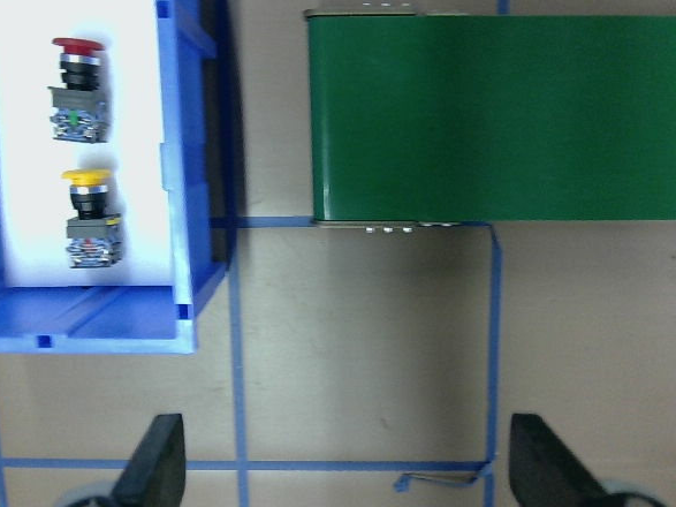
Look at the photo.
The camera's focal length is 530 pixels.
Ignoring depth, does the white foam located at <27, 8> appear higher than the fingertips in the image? Yes
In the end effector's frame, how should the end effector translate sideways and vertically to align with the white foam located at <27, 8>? Left 242 mm; up 206 mm
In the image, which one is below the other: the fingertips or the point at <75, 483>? The point at <75, 483>
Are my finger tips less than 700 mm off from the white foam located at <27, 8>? Yes
